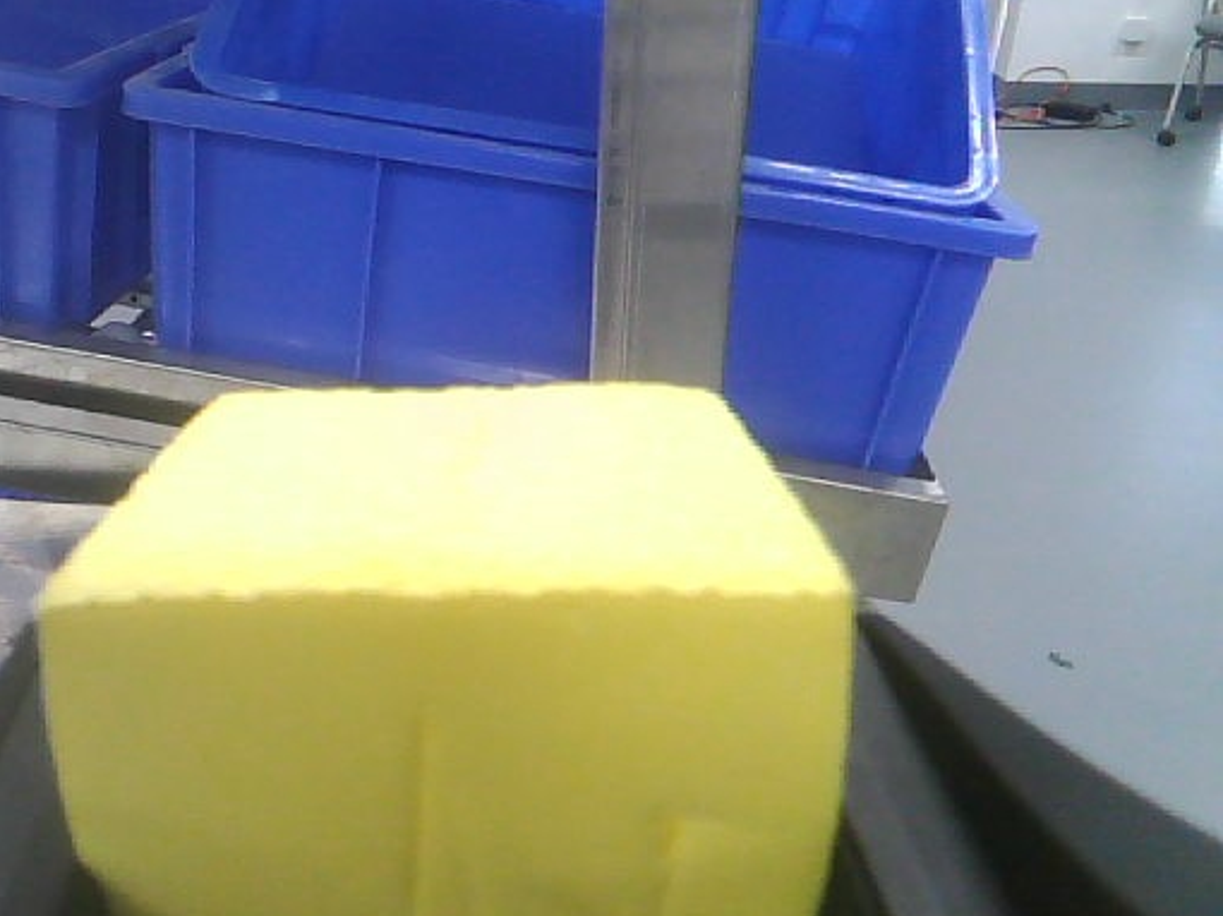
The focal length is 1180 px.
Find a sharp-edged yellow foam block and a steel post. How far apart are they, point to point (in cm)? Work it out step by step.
Sharp-edged yellow foam block: pixel (449, 583), depth ≈ 7.5 cm
Steel post: pixel (672, 104), depth ≈ 51.4 cm
Offset in the image plane ≈ 16.2 cm
Depth offset = 51.4 - 7.5 = 43.9 cm
Distance = sqrt(offset in the image plane^2 + depth offset^2) = sqrt(16.2^2 + 43.9^2) = 46.8 cm
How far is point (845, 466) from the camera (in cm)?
65.4
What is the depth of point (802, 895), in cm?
8.5
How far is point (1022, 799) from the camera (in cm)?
7.9
